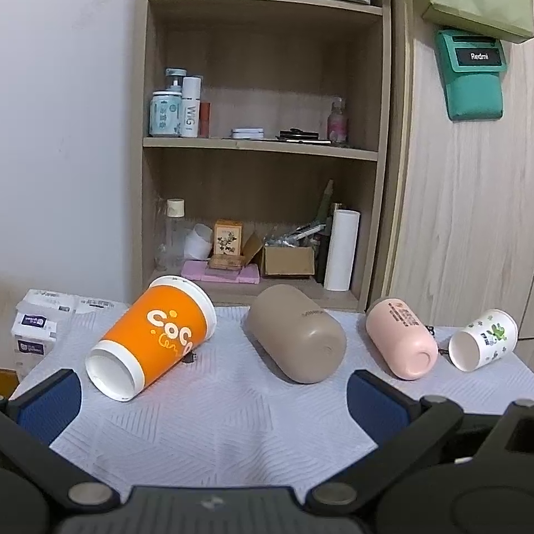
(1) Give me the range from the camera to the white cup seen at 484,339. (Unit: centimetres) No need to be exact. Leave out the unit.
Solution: 41
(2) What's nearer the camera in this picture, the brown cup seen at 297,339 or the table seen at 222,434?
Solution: table
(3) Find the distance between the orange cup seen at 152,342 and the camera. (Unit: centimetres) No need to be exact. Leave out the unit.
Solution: 38
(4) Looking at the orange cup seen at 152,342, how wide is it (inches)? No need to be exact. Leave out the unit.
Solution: 3
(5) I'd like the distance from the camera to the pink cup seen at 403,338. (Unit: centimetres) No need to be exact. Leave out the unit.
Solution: 42
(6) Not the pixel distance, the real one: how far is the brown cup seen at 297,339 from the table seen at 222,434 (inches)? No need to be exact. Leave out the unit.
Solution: 5
